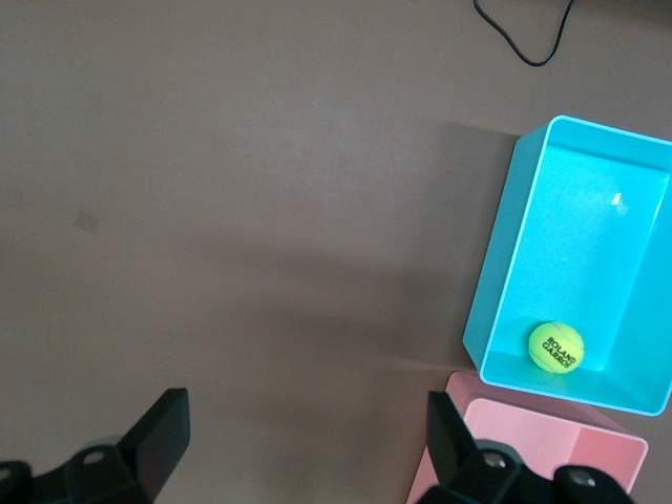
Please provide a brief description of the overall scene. The photograph shows a plain greyish-brown surface with a blue container on the right, which holds a yellow-green tennis ball. A pink container sits just below it, partly hidden by a black gripper finger, while a second black finger is visible at the lower left. A thin dark cable curves in from the top edge.
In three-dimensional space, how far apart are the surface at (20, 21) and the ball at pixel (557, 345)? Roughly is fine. 814 millimeters
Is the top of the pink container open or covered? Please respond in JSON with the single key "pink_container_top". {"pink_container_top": "open"}
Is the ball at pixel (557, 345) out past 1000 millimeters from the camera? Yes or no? no
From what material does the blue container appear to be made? Smooth, glossy plastic
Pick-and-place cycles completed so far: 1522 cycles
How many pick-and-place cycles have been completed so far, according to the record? According to the record, 1522 cycles have been completed so far.
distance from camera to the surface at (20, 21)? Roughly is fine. 515 millimeters
